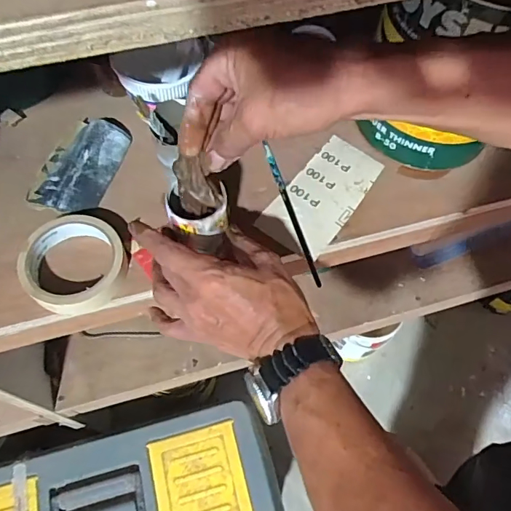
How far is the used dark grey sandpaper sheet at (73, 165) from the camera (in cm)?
49.7
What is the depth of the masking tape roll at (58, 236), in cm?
44.6
